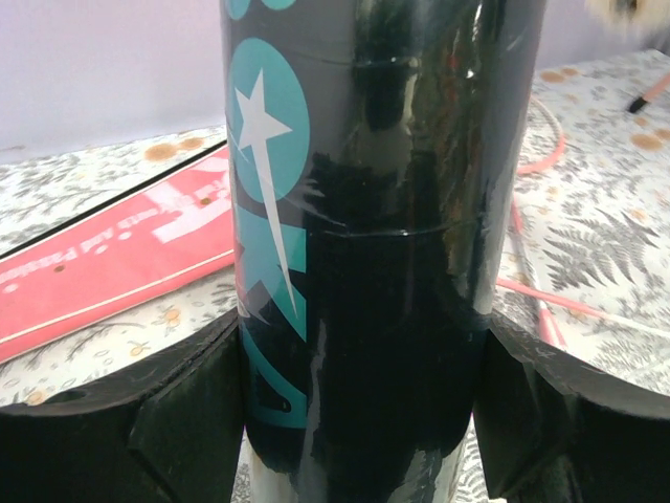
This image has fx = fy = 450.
[request] What's the depth to the surface at 505,284?
[reply] 42.1 centimetres
[request] Estimate the camera's range to the surface at 206,288.
[reply] 43.8 centimetres
[request] Which lies at a shorter distance from the camera: the surface at 8,153 or the surface at 586,47?
[reply] the surface at 8,153
